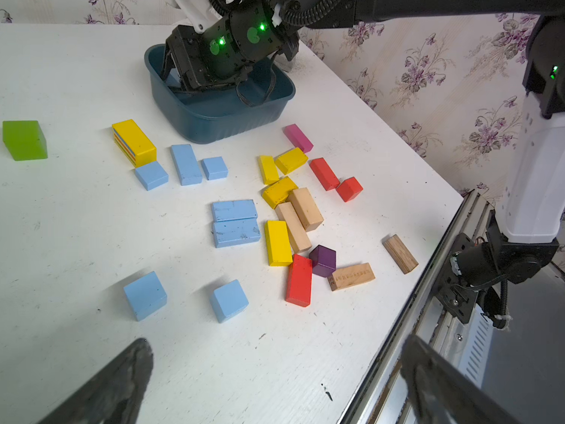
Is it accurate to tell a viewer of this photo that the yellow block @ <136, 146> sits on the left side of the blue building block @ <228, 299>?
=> yes
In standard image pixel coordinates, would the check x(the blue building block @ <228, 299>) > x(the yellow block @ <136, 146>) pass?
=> yes
